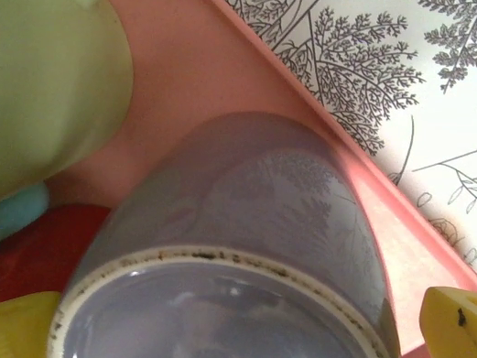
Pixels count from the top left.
For the fingers to point straight at the gray cup, how much horizontal and vertical travel is needed? (in cm) Answer in a sentence.
Slide 0.2 cm left and 2.9 cm up.
sideways + vertical offset from gripper axis to the tray at pixel column 203, row 67
(in cm) Answer in a sentence.
The offset is 1.4 cm left and 5.0 cm up.
